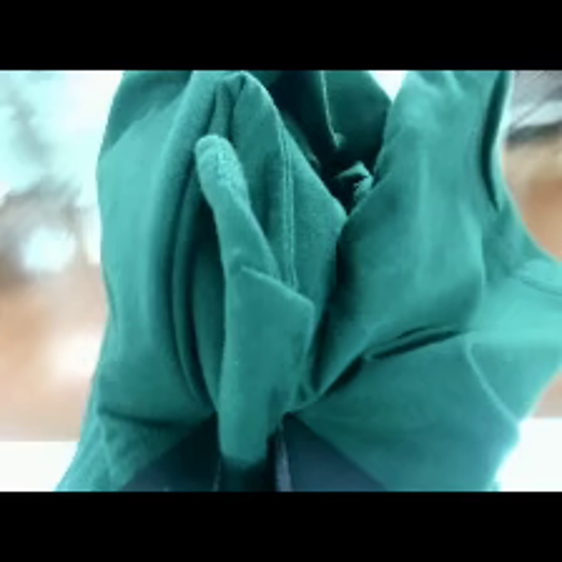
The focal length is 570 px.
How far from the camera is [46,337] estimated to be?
811mm
